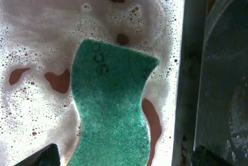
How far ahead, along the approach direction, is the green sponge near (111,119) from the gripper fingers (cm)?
4.9
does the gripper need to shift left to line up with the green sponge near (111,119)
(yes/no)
yes
